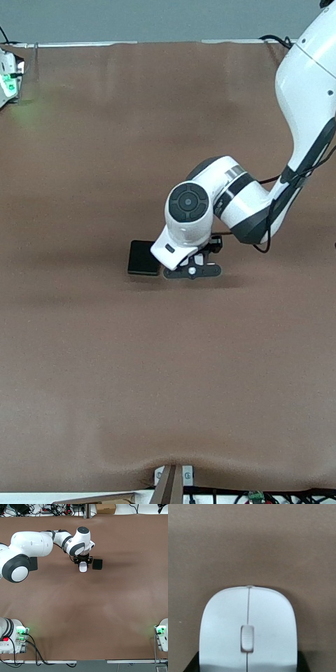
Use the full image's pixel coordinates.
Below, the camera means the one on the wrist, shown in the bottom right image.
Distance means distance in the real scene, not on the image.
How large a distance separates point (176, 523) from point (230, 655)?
0.082 metres

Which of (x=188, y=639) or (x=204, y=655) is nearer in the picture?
(x=204, y=655)

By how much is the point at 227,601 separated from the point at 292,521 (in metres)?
0.058

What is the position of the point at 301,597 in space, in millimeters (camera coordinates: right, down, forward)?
(30, 6, 135)

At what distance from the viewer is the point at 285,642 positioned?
0.125 m

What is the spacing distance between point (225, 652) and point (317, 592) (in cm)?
6.3

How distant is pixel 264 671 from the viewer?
126 millimetres

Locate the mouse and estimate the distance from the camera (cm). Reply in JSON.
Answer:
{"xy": [249, 641], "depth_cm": 12.5}

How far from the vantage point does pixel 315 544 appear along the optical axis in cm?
12.7

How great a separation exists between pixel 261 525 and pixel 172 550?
0.055 m

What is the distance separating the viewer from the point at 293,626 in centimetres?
12.6

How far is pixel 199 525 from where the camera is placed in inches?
5.17

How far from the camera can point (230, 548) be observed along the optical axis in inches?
5.22

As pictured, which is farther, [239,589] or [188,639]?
[188,639]

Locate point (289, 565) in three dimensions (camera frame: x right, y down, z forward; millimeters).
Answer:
(22, -13, 131)

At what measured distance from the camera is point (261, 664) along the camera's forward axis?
0.126 metres

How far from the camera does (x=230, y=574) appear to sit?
13.7 cm
